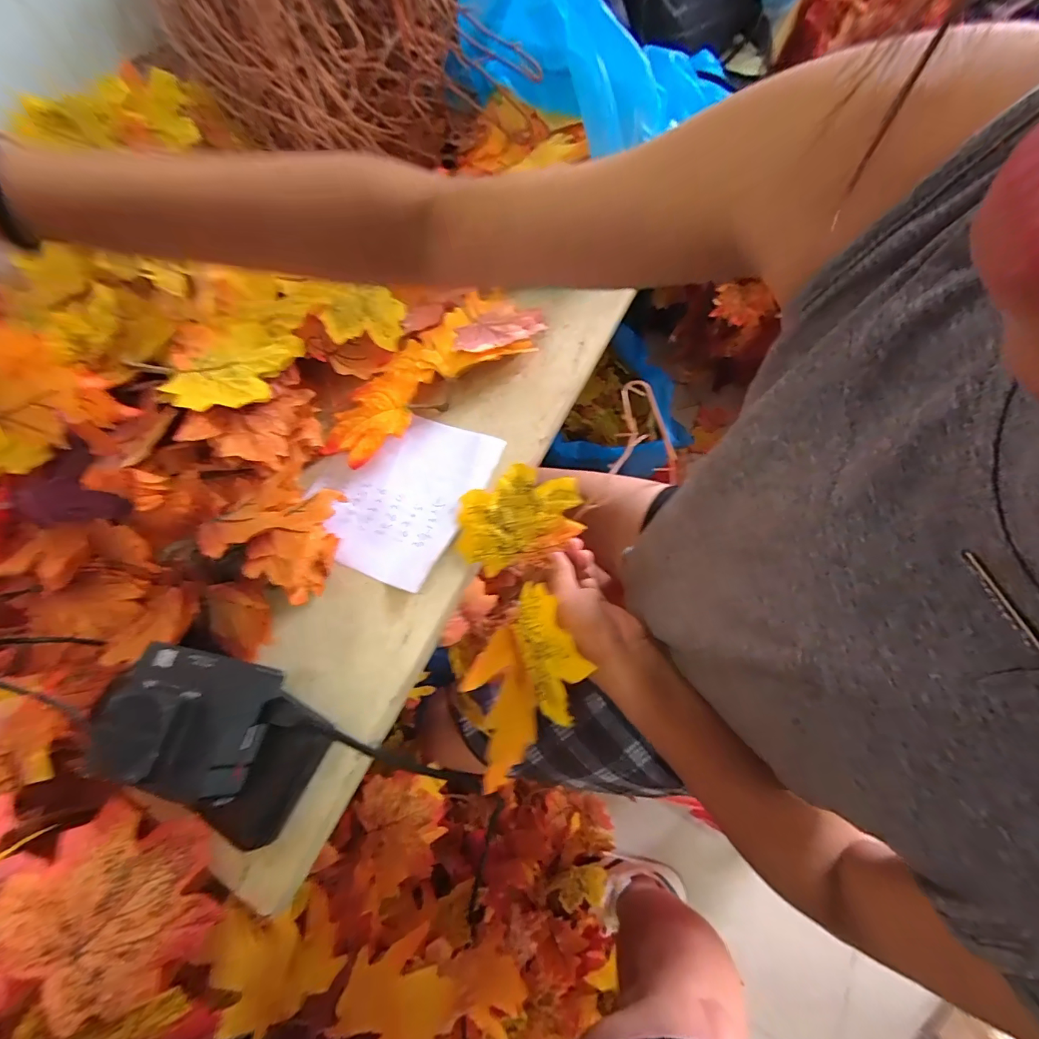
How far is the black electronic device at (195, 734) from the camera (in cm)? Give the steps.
Opposite edges: (111, 682), (309, 784)
Actual size ≈ 13.0 cm
Size in the image = sqrt((309 - 111)^2 + (784 - 682)^2) = 223 px
Focal length ≈ 450 px
Distance from the camera = focal length * actual size / size in the image = 450 * 13.0 / 223 = 26.2 cm
